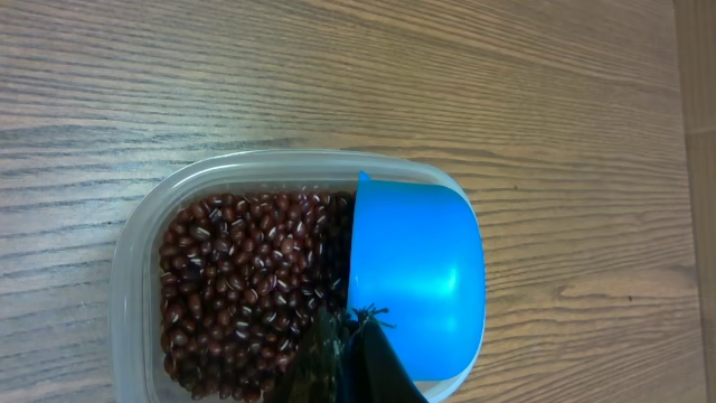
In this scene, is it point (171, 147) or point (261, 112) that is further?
point (261, 112)

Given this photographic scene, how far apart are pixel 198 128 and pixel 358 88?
10.4 centimetres

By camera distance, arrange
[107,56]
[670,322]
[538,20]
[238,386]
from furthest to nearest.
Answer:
[670,322]
[538,20]
[107,56]
[238,386]

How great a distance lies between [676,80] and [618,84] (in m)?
0.125

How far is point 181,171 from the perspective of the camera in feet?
0.419

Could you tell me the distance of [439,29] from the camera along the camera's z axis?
0.275 meters

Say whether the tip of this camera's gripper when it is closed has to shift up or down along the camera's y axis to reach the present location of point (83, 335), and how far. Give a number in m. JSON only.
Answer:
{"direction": "down", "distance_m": 0.028}

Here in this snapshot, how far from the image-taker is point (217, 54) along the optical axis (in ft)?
0.665

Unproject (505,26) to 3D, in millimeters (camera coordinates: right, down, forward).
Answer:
(128, -148, 307)

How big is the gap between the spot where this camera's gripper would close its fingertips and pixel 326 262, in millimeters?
80

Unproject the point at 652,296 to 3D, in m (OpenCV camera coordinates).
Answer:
(0.316, 0.102, 0.381)

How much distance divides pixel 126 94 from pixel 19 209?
0.232ft

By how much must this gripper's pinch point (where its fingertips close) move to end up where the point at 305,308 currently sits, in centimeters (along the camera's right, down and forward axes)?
(-2.2, 1.4, 7.0)

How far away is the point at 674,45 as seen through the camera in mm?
435

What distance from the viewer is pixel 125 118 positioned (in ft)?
0.595

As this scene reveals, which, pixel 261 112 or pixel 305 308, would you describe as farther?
pixel 261 112

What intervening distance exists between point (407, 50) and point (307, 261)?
0.571 ft

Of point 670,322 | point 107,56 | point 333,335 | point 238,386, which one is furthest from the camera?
point 670,322

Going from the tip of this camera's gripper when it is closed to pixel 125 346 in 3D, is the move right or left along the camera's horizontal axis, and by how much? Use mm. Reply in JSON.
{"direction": "left", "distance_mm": 74}

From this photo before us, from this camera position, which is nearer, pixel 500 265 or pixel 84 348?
pixel 84 348

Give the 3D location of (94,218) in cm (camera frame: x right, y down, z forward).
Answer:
(-12.5, 0.9, 17.3)

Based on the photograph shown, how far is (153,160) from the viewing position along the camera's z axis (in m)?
0.186

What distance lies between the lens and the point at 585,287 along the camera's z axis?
333 mm

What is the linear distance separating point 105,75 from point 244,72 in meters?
0.068

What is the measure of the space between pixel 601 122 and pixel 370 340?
0.389 m

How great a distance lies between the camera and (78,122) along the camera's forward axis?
0.567 feet

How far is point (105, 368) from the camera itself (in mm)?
171
